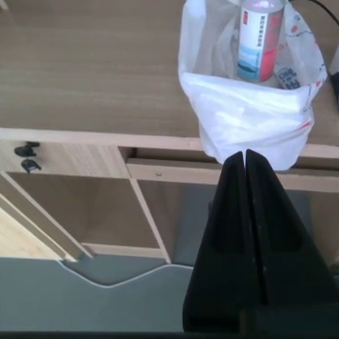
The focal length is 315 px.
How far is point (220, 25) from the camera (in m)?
0.575
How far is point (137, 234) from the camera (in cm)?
100.4
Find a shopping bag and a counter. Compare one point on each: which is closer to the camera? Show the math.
Shopping bag: at (241, 112), depth ≈ 37.5 cm
Counter: at (54, 85), depth ≈ 52.7 cm
Depths: 37.5 < 52.7
Answer: shopping bag
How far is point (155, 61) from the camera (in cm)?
56.3
